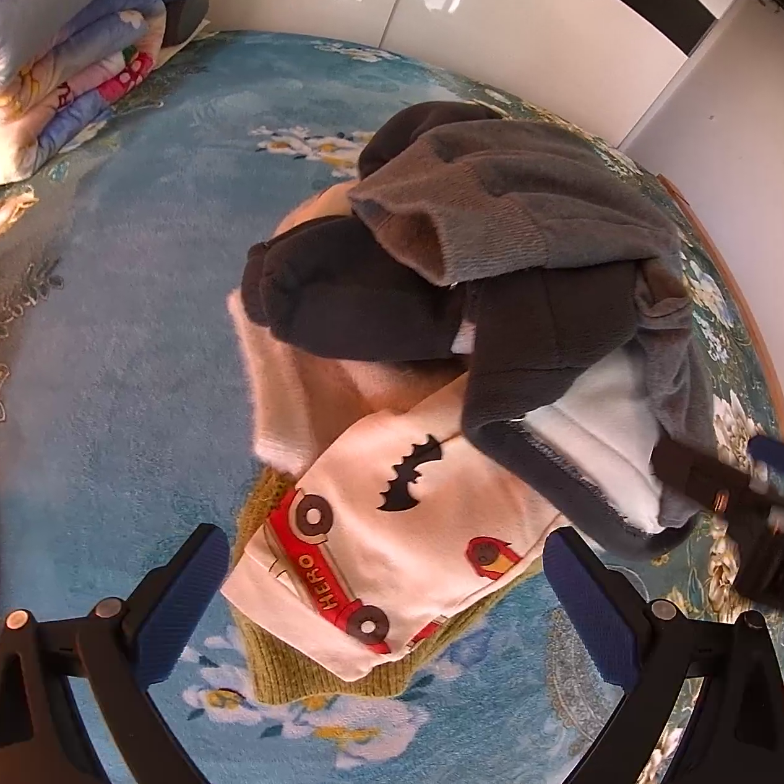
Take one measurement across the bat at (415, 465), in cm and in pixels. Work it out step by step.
Real size ~ 4.5 cm
Endpoints: (391, 511), (431, 435)
Size in the image = sqrt((431 - 391)**2 + (511 - 435)**2) = 86 px
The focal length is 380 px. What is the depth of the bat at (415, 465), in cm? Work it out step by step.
Distance from the camera = focal length * real size / size in the image = 380 * 4.5 / 86 = 19.9 cm
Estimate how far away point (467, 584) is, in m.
0.186
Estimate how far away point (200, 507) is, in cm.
22.5
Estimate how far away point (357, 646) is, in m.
0.185
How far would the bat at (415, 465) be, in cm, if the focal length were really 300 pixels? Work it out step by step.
Distance from the camera = focal length * real size / size in the image = 300 * 4.5 / 86 = 15.7 cm
